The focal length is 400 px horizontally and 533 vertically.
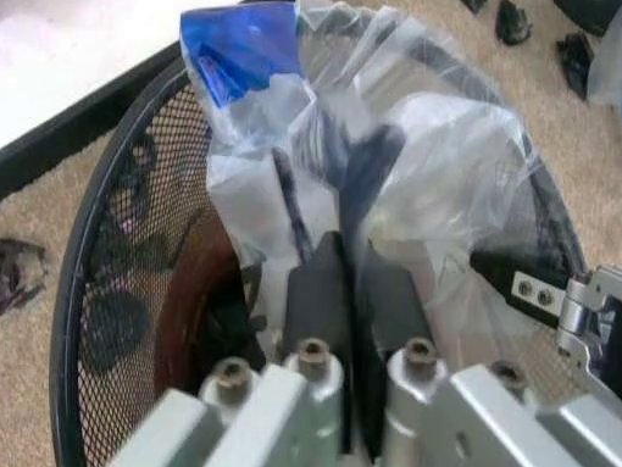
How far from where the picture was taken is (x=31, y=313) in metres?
0.414

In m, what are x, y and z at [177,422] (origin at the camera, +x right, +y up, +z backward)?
(-0.025, -0.027, -0.074)

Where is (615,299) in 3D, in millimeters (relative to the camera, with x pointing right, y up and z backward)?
(118, -19, -153)

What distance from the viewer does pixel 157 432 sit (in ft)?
0.234

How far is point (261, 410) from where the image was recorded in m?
0.072

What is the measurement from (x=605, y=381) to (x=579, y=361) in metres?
0.011

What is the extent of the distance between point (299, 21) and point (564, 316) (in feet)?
0.504

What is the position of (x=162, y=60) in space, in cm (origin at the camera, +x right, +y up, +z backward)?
(-17.4, 15.3, -47.0)

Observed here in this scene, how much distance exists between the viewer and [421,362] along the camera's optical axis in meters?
0.086

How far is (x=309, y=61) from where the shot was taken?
0.182 metres

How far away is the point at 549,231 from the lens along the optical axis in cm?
20.7

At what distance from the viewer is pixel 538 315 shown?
197 millimetres

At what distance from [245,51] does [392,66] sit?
0.218 ft

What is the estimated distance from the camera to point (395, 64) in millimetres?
185

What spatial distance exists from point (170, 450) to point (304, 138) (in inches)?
4.42

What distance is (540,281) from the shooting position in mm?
198
